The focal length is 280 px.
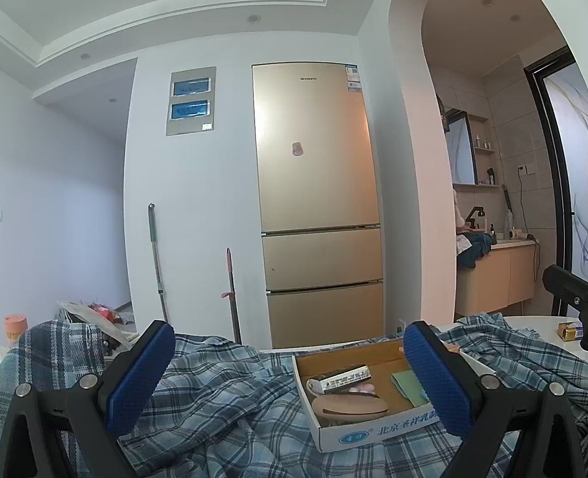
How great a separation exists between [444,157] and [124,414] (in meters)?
1.58

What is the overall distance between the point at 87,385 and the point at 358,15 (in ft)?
7.24

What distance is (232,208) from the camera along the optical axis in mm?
1631

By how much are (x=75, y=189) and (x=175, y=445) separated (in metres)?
3.31

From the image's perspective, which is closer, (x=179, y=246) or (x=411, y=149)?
(x=411, y=149)

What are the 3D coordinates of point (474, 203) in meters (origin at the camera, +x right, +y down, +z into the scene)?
(1.368, -0.273, 1.750)

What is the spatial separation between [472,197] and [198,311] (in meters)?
2.10

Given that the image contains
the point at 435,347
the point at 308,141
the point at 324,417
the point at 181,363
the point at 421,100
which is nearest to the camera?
the point at 435,347

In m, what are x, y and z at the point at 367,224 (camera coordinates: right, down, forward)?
(0.323, -0.066, 1.180)

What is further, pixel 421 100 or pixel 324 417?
pixel 421 100

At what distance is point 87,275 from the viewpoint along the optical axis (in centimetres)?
252.3

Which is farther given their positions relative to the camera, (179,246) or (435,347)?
(179,246)

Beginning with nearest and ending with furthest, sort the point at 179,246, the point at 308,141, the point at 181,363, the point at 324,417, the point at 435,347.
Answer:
the point at 435,347
the point at 324,417
the point at 181,363
the point at 308,141
the point at 179,246

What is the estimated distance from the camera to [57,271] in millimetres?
2038

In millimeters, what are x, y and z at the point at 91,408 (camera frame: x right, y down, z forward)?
(-57, 48, 50)

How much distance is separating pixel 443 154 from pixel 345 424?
4.784 feet

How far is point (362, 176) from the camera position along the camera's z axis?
46.29 inches

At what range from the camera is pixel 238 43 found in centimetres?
160.7

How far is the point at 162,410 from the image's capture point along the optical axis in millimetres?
248

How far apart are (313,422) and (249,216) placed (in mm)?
1474

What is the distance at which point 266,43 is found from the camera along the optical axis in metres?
1.63

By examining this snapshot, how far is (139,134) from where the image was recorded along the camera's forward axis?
5.115 ft

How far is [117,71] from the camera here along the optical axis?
1.65m
